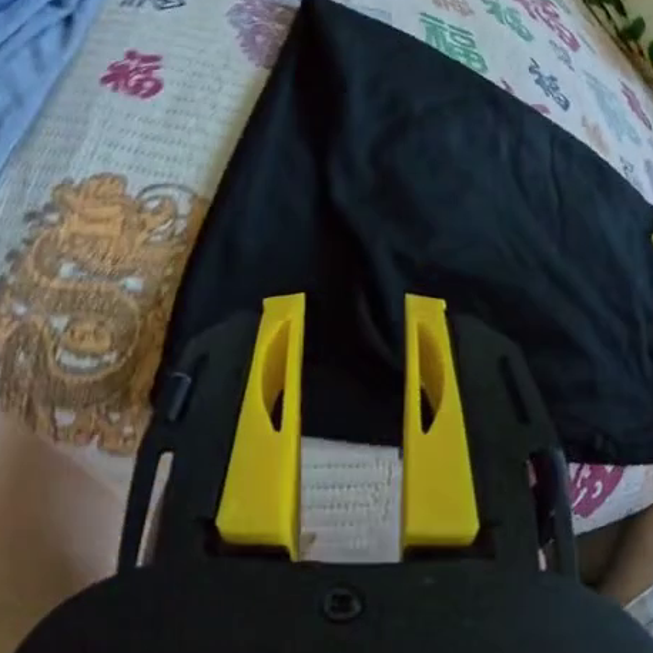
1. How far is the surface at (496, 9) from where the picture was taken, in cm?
53.4 centimeters
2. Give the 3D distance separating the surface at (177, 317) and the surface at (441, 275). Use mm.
208 millimeters
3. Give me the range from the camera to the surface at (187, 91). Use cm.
29.2 centimeters
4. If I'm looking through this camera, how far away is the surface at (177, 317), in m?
0.253 meters
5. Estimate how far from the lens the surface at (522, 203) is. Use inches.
15.2 inches
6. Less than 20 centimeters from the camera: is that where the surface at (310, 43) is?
nope
